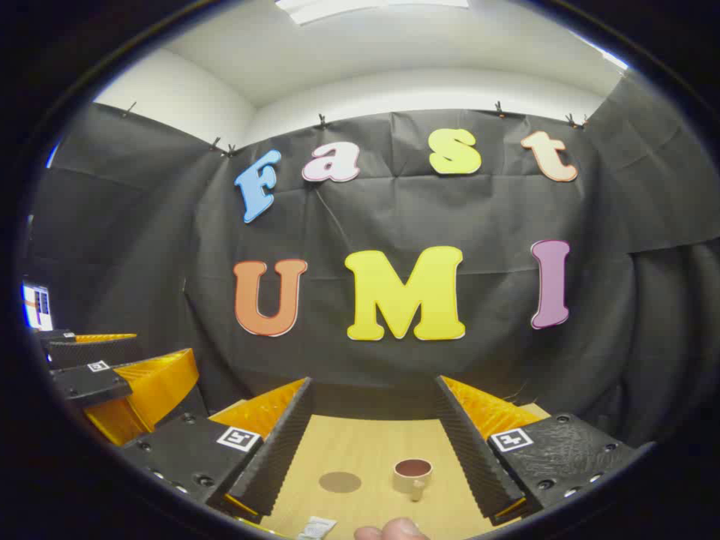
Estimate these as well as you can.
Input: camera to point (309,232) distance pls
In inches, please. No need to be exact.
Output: 32
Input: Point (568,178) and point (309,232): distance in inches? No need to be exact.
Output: 41
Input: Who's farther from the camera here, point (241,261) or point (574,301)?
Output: point (241,261)
